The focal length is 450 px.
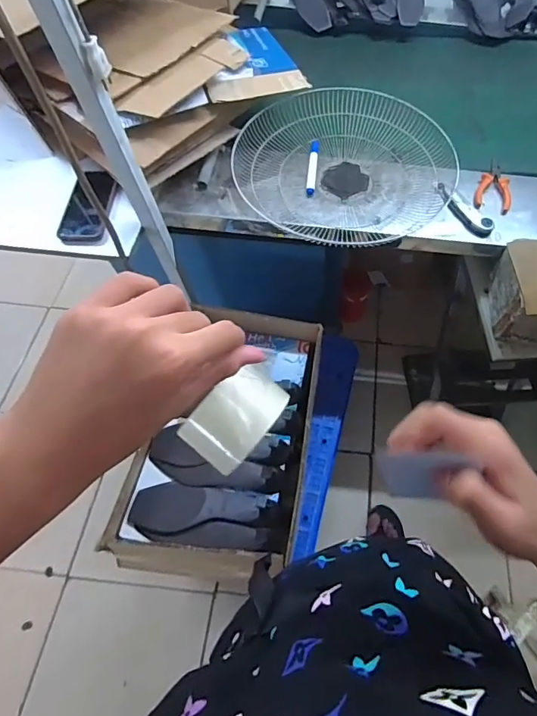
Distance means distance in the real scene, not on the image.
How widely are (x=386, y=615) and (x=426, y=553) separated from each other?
6.51 inches

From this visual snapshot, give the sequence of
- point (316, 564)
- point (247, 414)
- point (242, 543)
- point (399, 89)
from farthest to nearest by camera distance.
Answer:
1. point (399, 89)
2. point (242, 543)
3. point (316, 564)
4. point (247, 414)

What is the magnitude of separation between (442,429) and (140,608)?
129.6 centimetres

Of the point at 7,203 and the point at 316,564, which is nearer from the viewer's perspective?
the point at 316,564

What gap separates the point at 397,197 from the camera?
83.4 cm

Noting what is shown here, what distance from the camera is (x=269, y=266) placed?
1.13 metres

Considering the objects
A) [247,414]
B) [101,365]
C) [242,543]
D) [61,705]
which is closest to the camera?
[101,365]

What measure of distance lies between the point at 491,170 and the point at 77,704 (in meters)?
1.58

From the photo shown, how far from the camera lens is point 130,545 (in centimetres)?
84.2

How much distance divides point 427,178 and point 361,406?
2.756ft

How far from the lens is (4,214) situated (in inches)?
34.48

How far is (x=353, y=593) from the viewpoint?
16.68 inches

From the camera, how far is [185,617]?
1359mm

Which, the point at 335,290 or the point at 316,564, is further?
the point at 335,290

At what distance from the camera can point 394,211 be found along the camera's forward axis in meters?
0.82

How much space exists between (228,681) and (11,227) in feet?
2.59

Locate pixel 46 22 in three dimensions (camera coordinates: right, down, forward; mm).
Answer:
(-252, -383, 486)

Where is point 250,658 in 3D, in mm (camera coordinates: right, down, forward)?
(-9, 243, 436)

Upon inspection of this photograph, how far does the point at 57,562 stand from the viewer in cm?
141.3

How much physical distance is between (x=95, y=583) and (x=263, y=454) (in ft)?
2.64

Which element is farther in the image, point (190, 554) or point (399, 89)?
point (399, 89)

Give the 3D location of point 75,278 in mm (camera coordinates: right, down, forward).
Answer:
(-633, -286, 1577)

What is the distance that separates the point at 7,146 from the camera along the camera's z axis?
0.93 meters
